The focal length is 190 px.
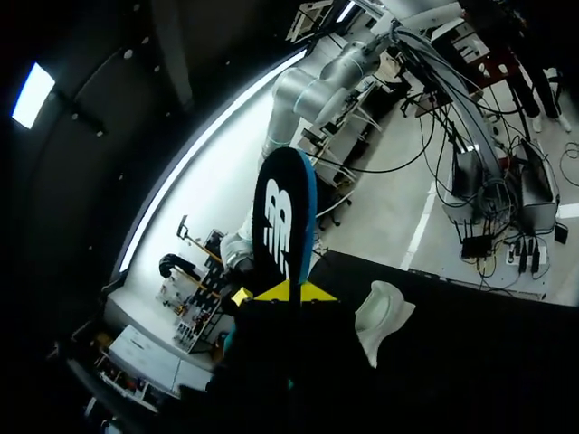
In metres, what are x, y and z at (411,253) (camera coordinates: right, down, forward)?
(0.935, 0.325, 1.288)

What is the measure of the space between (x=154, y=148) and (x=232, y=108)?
1.640m

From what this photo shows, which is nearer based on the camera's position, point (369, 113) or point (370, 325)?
point (370, 325)

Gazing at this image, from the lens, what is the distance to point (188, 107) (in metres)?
2.630

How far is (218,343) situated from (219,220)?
2559mm

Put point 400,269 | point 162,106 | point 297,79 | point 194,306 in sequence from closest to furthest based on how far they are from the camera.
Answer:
point 297,79, point 400,269, point 162,106, point 194,306

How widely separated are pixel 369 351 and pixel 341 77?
2.307 ft

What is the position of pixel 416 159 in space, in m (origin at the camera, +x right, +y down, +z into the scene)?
(1.510, -0.654, 1.927)

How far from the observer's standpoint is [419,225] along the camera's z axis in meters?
1.376

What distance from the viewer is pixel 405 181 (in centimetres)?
191.4

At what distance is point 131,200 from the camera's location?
2.553 meters

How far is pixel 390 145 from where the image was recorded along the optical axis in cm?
282.2

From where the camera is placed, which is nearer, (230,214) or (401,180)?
(401,180)

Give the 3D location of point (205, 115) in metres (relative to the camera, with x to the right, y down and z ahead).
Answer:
(-1.627, -1.807, 2.929)

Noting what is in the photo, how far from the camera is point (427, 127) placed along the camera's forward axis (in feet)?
6.741

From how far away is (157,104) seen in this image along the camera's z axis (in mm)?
2232

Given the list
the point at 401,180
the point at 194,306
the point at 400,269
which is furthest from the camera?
the point at 194,306

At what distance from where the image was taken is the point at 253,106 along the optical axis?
347.6 centimetres

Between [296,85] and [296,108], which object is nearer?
[296,85]

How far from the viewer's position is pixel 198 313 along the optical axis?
3.010 m

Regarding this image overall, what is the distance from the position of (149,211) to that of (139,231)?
0.448m

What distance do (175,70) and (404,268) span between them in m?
3.409

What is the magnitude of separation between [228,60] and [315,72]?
2.144 metres
